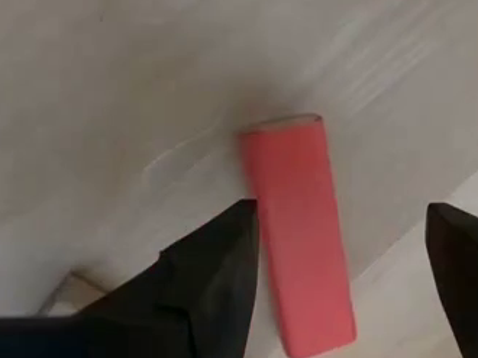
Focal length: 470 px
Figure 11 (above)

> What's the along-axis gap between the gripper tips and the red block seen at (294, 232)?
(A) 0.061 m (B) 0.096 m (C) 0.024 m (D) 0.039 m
(C)
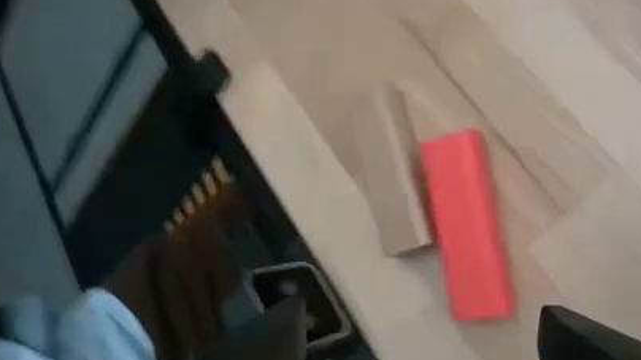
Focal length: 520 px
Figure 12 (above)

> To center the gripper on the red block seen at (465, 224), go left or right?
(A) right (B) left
(A)
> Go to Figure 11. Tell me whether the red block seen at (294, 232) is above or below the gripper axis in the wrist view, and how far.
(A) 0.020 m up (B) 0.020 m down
(B)
